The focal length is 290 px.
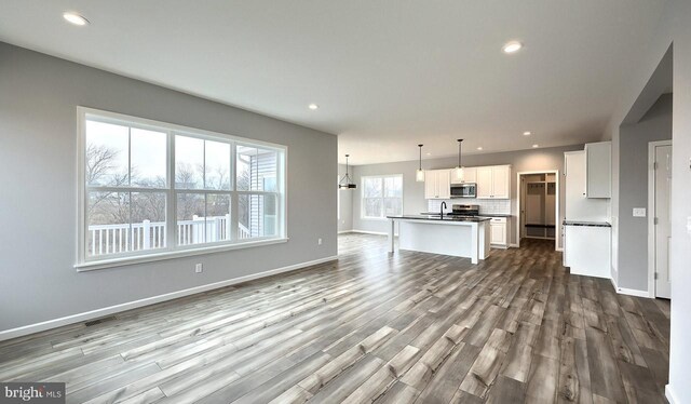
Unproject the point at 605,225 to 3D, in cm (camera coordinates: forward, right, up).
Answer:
(477, 432, -39)

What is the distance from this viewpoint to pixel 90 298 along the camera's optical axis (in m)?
3.10

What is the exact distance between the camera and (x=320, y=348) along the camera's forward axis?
2520 millimetres

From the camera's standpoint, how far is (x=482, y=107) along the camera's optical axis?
432 cm

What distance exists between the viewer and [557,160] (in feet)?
24.4

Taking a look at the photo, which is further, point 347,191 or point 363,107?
point 347,191

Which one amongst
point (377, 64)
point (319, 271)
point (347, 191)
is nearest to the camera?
point (377, 64)

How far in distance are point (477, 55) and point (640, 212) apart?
10.6 ft

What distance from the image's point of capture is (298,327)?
115 inches

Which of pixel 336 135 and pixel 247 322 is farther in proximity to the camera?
pixel 336 135

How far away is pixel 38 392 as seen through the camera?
6.47 feet

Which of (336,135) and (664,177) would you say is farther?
(336,135)

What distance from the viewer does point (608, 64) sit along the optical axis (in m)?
2.95

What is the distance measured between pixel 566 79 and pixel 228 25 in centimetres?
364

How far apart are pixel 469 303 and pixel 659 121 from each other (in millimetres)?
3409

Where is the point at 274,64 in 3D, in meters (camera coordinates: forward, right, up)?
(3.03, -0.75, 1.46)

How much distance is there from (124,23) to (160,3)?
0.49 meters

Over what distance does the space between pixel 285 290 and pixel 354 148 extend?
4709mm

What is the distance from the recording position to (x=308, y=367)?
2.23 meters

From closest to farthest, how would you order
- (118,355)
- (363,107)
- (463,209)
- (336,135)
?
(118,355)
(363,107)
(336,135)
(463,209)

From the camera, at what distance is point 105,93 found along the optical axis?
321 cm

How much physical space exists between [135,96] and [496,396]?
4.59m

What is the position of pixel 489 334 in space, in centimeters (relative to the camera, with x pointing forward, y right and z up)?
(278, 140, -128)
